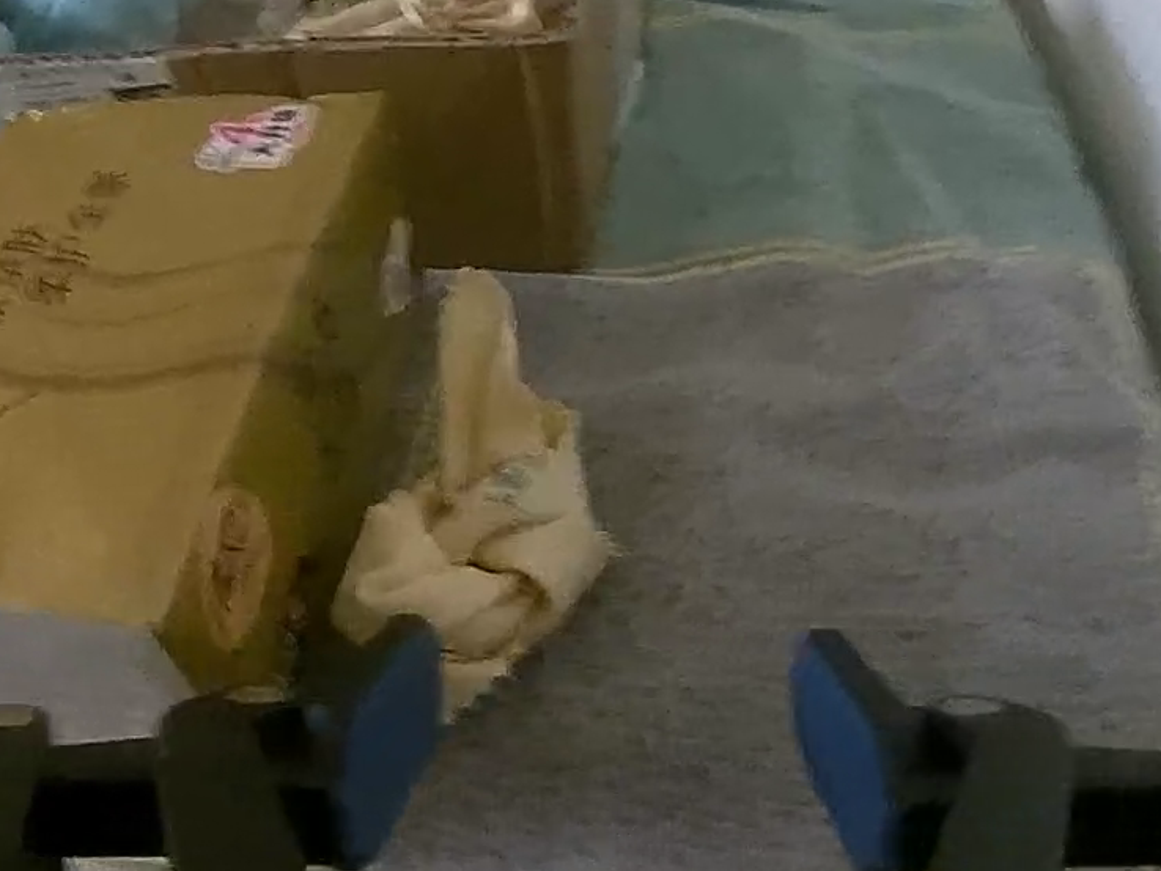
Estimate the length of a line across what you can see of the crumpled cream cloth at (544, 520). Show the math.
Actual size ≈ 3.4 cm
Edge pixels: (423, 477), (611, 545)
Size in pixels = √((611 − 423)² + (545 − 477)²) = 200 px
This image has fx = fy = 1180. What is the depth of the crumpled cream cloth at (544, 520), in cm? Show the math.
Depth = focal length × actual size ÷ size in pixels = 1180 × 3.4 ÷ 200 = 20.1 cm
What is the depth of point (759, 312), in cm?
25.3
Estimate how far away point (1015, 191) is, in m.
0.28
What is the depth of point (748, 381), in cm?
23.5
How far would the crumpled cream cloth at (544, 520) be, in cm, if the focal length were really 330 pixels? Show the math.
Depth = focal length × actual size ÷ size in pixels = 330 × 3.4 ÷ 200 = 5.6 cm
